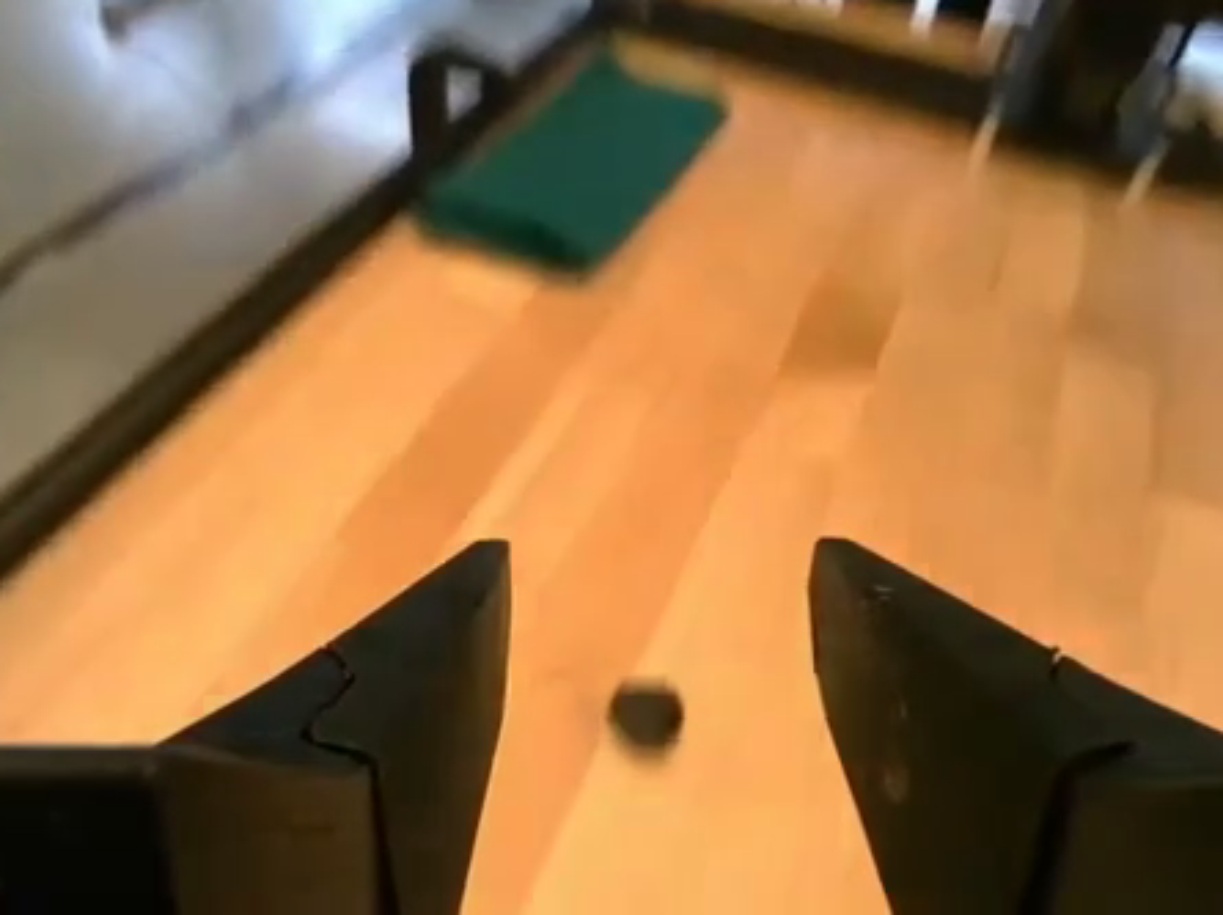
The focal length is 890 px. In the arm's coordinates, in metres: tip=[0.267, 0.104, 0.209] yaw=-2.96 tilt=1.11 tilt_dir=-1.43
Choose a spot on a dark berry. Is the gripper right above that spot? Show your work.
Dark berry: at (644, 713)
Going straight down, the gripper lands: below the picture
Error right in the picture: about 0.027 m
Error up in the picture: about 0.091 m
Picture right, in the arm's axes = (cos(yaw), sin(yaw)) = (cos(-2.96), sin(-2.96)) = (-0.984, -0.181)
Picture up, in the arm's axes = (-sin(yaw), cos(yaw)) = (0.181, -0.984)
Move = error right * picture right + error up * picture up = 0.027 * (-0.984, -0.181) + 0.091 * (0.181, -0.984) = (-0.010, -0.094) m
Target = tip + move = (0.267, 0.104) + (-0.010, -0.094) = (0.257, 0.010) m
Length of the move = sqrt((-0.010)^2 + (-0.094)^2) = 0.095 m
Lined up (within 0.02 m)? 0.095 >= 0.02, so no
